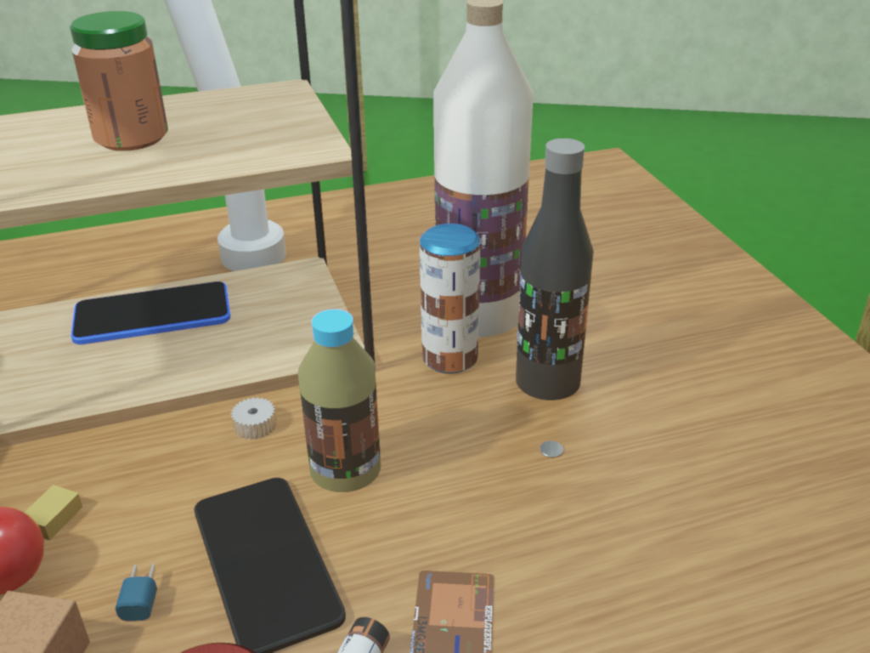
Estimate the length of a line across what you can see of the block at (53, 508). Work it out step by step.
Actual span ≈ 2.9 cm
Endpoints: (41, 496), (67, 522)
Span in the image = sqrt((67 - 41)^2 + (522 - 496)^2) = 37 px
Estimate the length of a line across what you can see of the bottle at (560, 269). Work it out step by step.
Actual span ≈ 5.9 cm
Endpoints: (520, 267), (592, 271)
Span in the image = sqrt((592 - 520)^2 + (271 - 267)^2) = 72 px
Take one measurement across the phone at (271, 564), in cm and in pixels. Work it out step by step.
Actual span ≈ 7.4 cm
Endpoints: (217, 582), (317, 549)
Span in the image = sqrt((317 - 217)^2 + (582 - 549)^2) = 105 px
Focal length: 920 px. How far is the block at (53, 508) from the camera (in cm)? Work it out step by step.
Distance = focal length * actual span / span in the image = 920 * 2.9 / 37 = 72.1 cm
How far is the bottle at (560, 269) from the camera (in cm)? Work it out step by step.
Distance = focal length * actual span / span in the image = 920 * 5.9 / 72 = 75.4 cm
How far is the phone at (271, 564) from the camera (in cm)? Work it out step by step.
Distance = focal length * actual span / span in the image = 920 * 7.4 / 105 = 64.8 cm
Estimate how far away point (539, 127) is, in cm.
346.1
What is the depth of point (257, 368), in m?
0.846
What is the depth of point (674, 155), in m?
3.238
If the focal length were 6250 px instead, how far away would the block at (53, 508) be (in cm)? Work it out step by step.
Distance = focal length * actual span / span in the image = 6250 * 2.9 / 37 = 489.9 cm
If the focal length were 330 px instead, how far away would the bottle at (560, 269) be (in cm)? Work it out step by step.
Distance = focal length * actual span / span in the image = 330 * 5.9 / 72 = 27.0 cm
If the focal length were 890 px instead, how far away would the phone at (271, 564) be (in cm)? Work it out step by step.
Distance = focal length * actual span / span in the image = 890 * 7.4 / 105 = 62.7 cm
